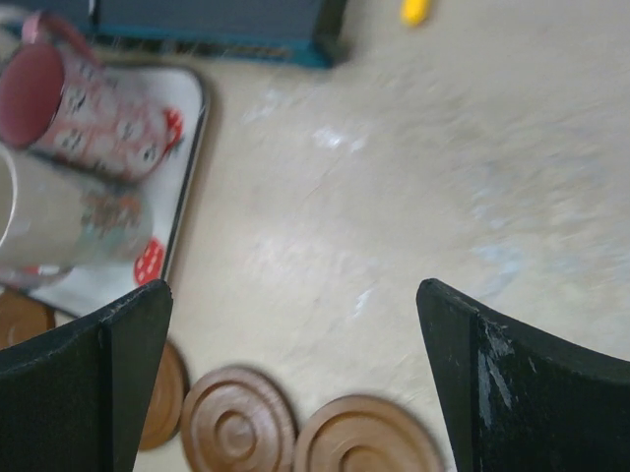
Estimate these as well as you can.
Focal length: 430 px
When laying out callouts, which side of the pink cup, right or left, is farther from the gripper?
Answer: left
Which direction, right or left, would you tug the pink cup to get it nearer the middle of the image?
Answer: right
